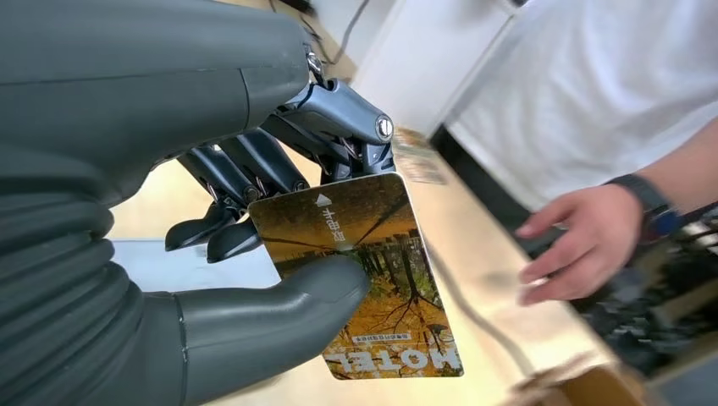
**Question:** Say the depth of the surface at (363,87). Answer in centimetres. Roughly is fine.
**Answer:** 48

